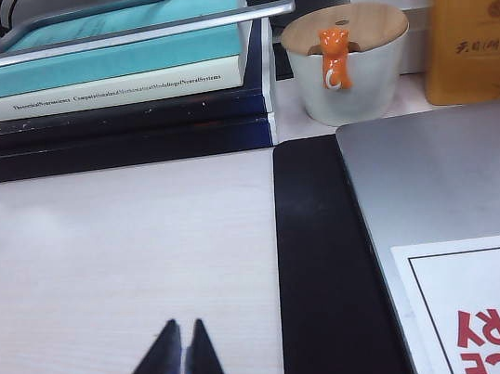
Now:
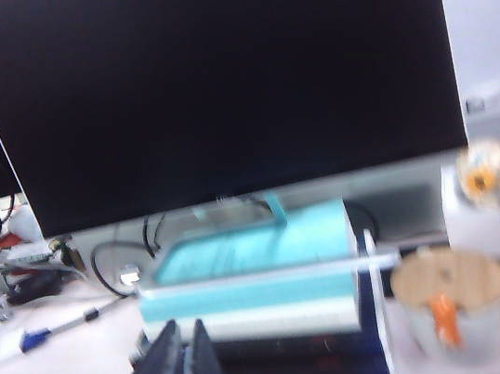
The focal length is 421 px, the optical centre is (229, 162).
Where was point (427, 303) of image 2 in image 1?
[318, 45]
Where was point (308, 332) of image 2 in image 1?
[185, 96]
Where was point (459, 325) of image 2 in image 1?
[350, 66]
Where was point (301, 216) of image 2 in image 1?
out of view
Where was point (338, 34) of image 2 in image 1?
out of view
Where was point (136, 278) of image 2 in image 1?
out of view
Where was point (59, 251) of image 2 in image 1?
out of view
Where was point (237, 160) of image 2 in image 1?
out of view
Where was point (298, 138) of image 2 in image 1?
out of view
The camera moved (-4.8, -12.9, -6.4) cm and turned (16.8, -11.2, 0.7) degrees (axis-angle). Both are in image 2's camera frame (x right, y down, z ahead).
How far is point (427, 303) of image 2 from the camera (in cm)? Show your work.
Match in image 1: (318, 45)
Lens distortion: small
With the camera's turn undone = (318, 45) rotated by (-16.8, 11.2, -0.7) degrees = (403, 167)
Disparity in y = 167 - 303 = -136 px
Pixels from centre = 167 - 162 = 5 px
Depth = (focal length * move down - pixels from centre * move ahead) / disparity = (421 * (-12.9) - 5 * (-6.4)) / (-136) = (-5430.9 - (-32)) / (-136) = -5398.9 / (-136) = 39.7 cm
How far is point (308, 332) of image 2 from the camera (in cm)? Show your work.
Match in image 1: (185, 96)
Lens distortion: small
With the camera's turn undone = (185, 96) rotated by (-16.8, 11.2, -0.7) degrees = (268, 221)
Disparity in y = 221 - 332 = -111 px
Pixels from centre = 221 - 162 = 59 px
Depth = (focal length * move down - pixels from centre * move ahead) / disparity = (421 * (-12.9) - 59 * (-6.4)) / (-111) = (-5430.9 - (-377.6)) / (-111) = -5053.3 / (-111) = 45.5 cm
